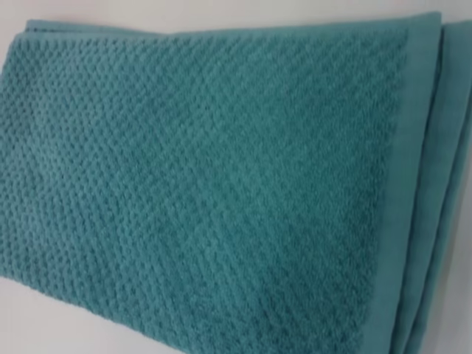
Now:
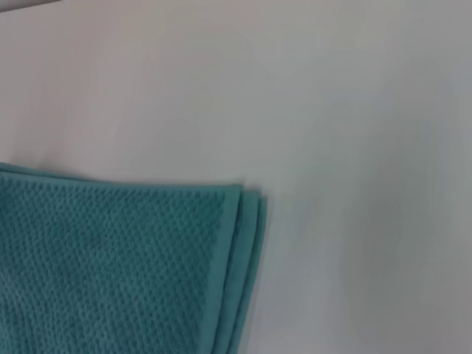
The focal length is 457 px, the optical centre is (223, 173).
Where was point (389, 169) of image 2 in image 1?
out of view
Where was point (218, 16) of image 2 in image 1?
out of view
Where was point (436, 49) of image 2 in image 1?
out of view
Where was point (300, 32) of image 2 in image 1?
out of view
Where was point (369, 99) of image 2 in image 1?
out of view
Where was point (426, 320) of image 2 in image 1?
out of view
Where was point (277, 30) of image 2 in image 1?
out of view
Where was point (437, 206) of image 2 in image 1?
out of view
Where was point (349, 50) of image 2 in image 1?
out of view
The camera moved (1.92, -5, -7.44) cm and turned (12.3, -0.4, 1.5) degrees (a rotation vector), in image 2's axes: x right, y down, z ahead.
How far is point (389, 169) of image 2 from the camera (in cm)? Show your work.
Same point in image 1: out of view, so can't triangulate
Estimated depth ≈ 31.0 cm
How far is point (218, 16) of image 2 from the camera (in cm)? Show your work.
Same point in image 1: out of view, so can't triangulate
Estimated depth ≈ 38.0 cm
